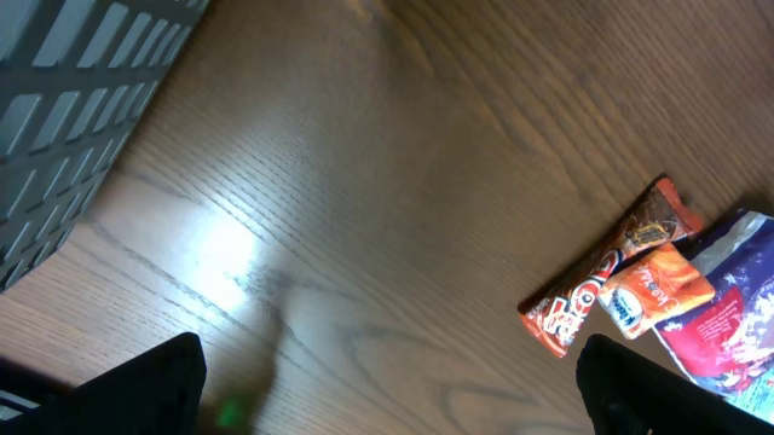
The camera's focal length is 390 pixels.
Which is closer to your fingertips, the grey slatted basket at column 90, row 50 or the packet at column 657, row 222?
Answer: grey slatted basket
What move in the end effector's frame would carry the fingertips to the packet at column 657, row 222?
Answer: right: 222 mm, down: 74 mm and forward: 219 mm
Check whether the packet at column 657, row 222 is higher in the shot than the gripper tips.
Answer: yes
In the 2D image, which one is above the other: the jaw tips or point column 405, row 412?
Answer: the jaw tips
